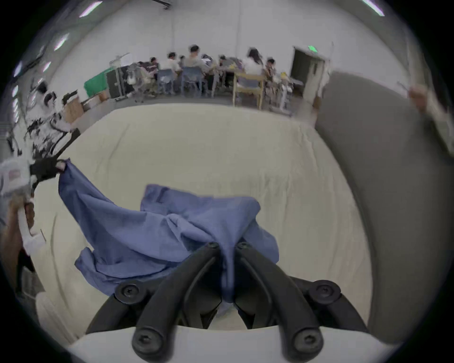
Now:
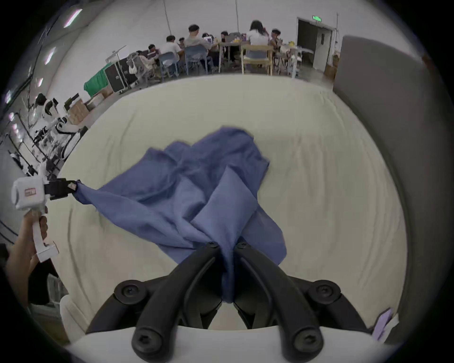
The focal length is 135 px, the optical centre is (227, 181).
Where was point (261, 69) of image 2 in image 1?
[252, 97]
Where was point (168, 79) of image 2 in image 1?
[162, 96]
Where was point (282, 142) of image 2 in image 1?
[248, 187]
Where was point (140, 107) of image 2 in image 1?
[130, 128]
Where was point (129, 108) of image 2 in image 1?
[121, 126]
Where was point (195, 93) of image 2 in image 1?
[182, 126]
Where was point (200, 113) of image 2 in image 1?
[182, 150]
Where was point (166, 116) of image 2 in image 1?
[152, 147]
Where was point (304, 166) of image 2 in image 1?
[263, 211]
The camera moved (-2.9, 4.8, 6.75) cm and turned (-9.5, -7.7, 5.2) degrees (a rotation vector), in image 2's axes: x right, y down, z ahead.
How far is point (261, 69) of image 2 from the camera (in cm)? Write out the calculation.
Match in image 1: (252, 97)
Lens distortion: too large to triangulate
Depth ≈ 236.0 cm
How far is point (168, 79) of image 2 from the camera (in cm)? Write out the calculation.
Match in image 1: (162, 96)
Lens distortion: too large to triangulate
Depth ≈ 262.6 cm
